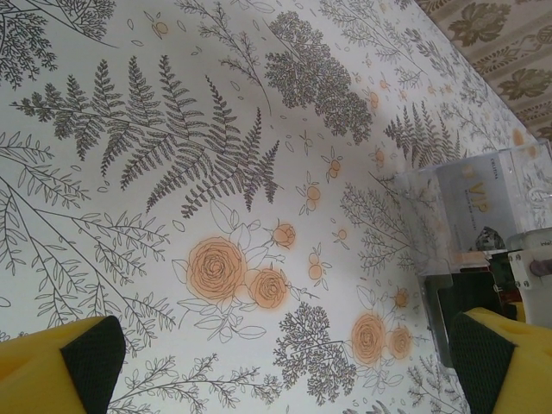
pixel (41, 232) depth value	16.6 cm.
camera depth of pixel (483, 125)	45.9 cm.
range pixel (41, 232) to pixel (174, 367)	10.1 cm.
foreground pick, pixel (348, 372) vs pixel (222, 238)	Pixel (222, 238).
